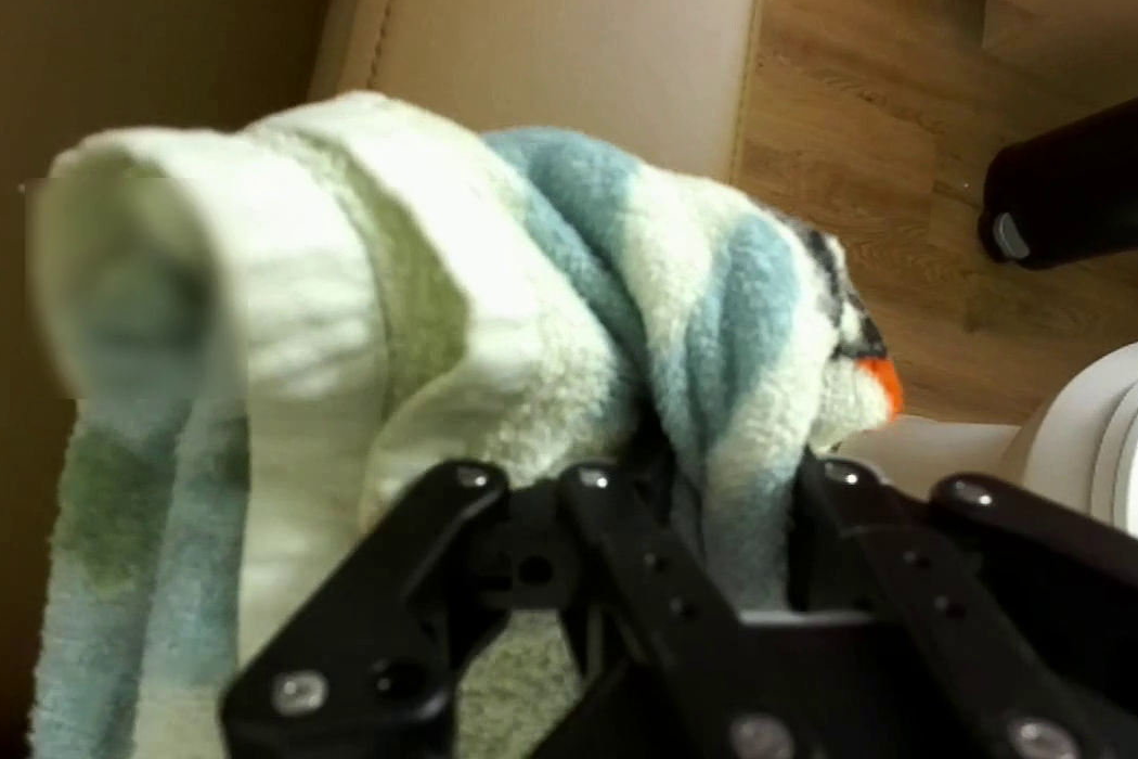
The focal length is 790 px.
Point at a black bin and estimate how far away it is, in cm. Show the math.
Location: (1119, 167)
Edge pixels: (1108, 108), (1135, 249)
Span in the image = √((1135 - 1108)² + (249 - 108)²) = 144 px
True span ≈ 19.4 cm
Depth = focal length × true span / span in the image = 790 × 19.4 / 144 = 106.4 cm
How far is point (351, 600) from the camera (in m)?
0.098
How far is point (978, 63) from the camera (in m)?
1.232
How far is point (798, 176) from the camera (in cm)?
107.5
